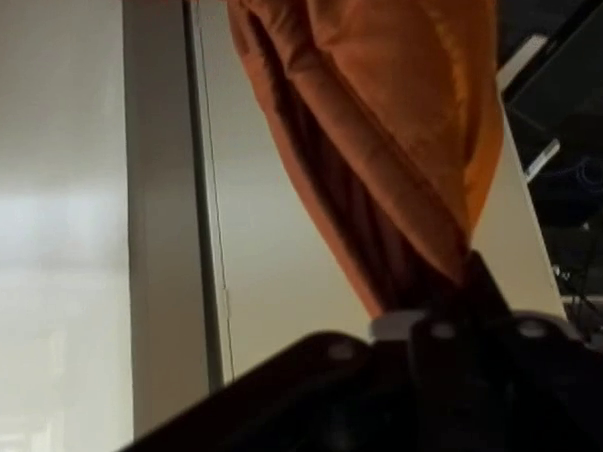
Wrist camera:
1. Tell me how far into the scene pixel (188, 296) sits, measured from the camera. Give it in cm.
about 156.0 centimetres
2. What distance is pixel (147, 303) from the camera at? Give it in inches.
about 59.7 inches
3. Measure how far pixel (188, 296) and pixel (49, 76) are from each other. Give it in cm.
about 58.2 centimetres
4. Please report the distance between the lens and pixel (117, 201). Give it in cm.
about 158.7 centimetres
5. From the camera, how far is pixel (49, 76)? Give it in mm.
about 1630 millimetres
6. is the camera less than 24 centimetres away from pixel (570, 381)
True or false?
true
